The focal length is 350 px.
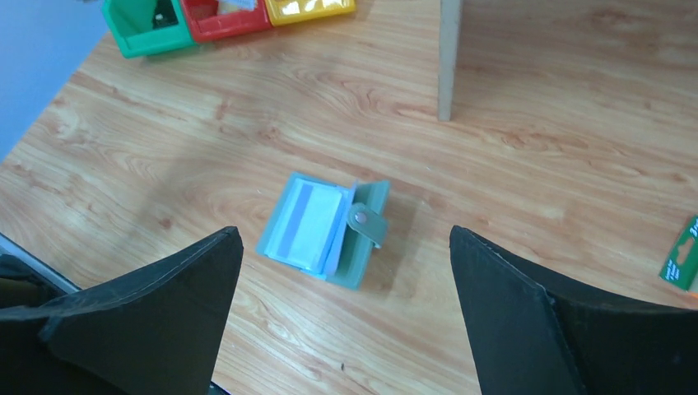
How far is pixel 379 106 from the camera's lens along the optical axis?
43.5 cm

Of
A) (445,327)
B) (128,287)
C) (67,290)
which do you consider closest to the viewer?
(128,287)

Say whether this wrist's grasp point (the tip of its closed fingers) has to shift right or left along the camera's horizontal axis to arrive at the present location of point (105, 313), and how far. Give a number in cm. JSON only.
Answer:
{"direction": "left", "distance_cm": 4.0}

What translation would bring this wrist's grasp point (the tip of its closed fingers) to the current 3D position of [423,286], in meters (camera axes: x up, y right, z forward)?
(-0.071, 0.082, 0.196)

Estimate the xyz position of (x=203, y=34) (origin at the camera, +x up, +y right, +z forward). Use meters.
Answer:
(0.233, -0.204, 0.506)

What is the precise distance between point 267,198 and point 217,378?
197mm

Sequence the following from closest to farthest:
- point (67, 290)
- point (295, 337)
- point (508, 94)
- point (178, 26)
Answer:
point (295, 337)
point (508, 94)
point (67, 290)
point (178, 26)

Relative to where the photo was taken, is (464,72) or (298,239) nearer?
(298,239)

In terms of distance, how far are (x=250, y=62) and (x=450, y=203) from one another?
1.144 ft

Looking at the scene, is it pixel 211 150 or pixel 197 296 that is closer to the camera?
pixel 197 296

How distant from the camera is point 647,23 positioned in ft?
1.303

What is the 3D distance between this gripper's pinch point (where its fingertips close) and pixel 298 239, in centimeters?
23.4

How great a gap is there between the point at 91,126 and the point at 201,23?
9.17 inches

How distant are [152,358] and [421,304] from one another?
29.1cm

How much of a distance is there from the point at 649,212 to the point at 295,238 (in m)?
0.342

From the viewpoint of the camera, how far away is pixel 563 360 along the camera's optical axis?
0.071 metres

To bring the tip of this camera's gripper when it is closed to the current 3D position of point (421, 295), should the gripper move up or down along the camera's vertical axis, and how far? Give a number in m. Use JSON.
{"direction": "down", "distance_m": 0.079}

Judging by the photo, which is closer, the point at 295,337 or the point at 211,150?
the point at 295,337

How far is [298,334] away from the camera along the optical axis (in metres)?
0.354

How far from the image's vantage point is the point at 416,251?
1.179 ft

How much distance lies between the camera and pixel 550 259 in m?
0.329

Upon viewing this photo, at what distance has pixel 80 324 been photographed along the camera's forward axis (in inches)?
2.38

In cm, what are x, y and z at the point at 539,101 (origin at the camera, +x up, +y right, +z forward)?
(10.5, 21.6, 39.1)

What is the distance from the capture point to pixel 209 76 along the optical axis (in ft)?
1.702

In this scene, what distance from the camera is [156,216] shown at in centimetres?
44.6

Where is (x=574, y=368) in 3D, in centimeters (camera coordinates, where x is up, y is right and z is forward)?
(-3.3, 4.4, 6.8)

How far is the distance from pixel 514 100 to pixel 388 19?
20.9 cm
